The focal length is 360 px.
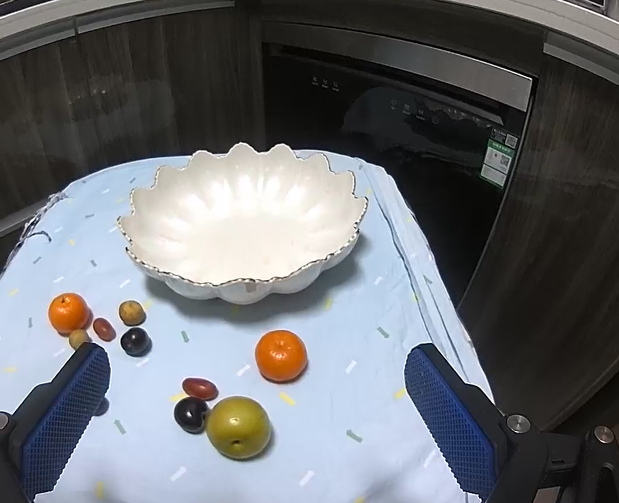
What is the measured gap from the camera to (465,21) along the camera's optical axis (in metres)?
0.399

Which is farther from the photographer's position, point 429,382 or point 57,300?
point 57,300

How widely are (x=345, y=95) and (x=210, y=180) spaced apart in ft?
1.055

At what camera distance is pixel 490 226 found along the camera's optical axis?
0.538 meters

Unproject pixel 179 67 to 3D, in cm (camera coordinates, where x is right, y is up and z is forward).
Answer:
(-26.8, 39.6, 66.4)

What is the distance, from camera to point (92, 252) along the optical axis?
1.355ft

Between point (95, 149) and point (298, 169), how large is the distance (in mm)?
449

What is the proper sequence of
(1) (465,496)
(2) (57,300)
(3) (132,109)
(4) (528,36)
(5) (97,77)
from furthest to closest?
(3) (132,109)
(5) (97,77)
(4) (528,36)
(2) (57,300)
(1) (465,496)

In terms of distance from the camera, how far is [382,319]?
358 millimetres

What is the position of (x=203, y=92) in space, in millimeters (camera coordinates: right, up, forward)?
(-233, 362, 740)

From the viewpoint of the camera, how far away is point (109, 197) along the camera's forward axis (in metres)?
0.516

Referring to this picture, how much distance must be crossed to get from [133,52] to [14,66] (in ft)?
0.801

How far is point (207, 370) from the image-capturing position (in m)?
0.306

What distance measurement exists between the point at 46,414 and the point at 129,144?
0.743 metres

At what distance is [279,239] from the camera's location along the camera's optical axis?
1.464 ft

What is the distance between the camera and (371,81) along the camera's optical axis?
58.0cm

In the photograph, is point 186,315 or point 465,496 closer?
point 465,496

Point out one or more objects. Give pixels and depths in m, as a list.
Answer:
- white scalloped bowl (247, 227): 0.464 m
- green-yellow pear (239, 427): 0.228 m
- built-in oven (393, 127): 0.598 m
